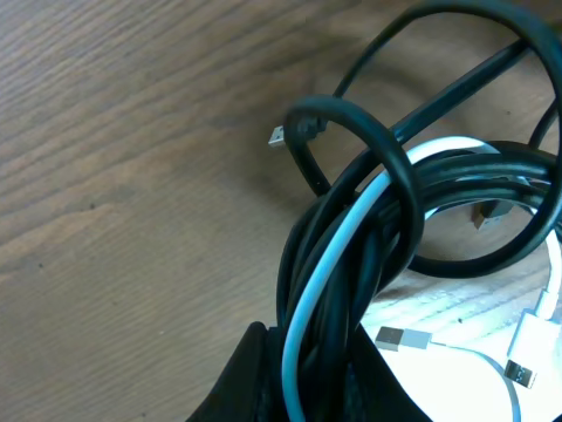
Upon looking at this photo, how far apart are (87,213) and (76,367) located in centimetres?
9.9

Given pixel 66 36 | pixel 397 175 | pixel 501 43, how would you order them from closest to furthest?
pixel 397 175 < pixel 501 43 < pixel 66 36

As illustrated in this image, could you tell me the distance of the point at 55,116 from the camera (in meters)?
0.254

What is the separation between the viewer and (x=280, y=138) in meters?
0.219

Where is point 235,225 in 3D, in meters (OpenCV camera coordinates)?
(-0.026, 0.009, 0.229)

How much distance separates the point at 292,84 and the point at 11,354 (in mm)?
253

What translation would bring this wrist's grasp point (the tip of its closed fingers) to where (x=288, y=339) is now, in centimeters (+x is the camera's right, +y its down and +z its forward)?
(-0.5, -0.9, -2.2)

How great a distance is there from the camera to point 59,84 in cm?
25.3

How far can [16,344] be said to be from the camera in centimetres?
26.2

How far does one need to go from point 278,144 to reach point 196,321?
0.118 metres

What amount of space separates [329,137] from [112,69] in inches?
5.65

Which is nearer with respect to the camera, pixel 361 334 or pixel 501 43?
pixel 361 334

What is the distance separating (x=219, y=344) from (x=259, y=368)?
0.558 ft

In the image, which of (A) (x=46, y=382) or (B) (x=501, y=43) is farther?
(A) (x=46, y=382)

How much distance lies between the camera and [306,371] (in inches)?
2.97

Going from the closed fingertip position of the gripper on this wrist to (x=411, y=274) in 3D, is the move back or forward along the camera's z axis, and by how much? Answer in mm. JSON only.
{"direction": "forward", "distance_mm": 112}

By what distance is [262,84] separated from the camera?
0.224 meters

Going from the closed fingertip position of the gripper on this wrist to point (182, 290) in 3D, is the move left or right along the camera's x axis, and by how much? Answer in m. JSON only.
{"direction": "left", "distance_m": 0.066}

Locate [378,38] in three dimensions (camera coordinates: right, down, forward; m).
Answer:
(0.055, -0.096, 0.207)

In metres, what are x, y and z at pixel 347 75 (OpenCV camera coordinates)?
(0.038, -0.076, 0.212)

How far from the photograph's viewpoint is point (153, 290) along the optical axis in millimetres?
241

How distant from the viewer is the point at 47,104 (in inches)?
10.04

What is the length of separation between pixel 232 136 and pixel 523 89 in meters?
0.164

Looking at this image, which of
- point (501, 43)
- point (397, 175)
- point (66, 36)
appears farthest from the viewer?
point (66, 36)

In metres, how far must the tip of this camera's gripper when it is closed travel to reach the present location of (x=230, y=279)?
0.140

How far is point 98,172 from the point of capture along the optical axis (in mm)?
248
